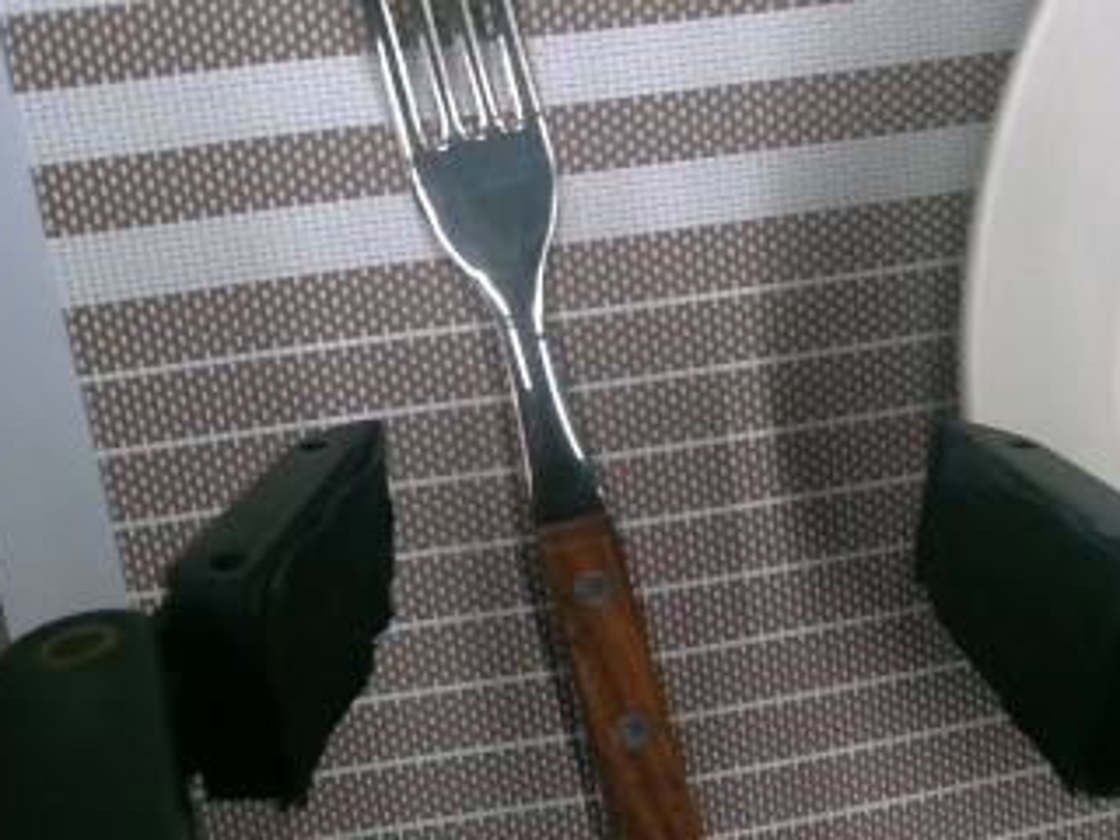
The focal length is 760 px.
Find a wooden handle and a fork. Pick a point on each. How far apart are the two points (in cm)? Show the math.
Wooden handle: at (631, 740), depth ≈ 13.0 cm
Fork: at (456, 78), depth ≈ 12.4 cm
Offset across the image ≈ 11.5 cm
Depth offset = 13.0 − 12.4 = 0.6 cm
Total distance = √(offset across the image² + depth offset²) = √(11.5² + 0.6²) = 11.5 cm
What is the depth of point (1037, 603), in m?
0.076
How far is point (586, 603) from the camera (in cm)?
12.7
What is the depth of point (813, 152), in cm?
13.2
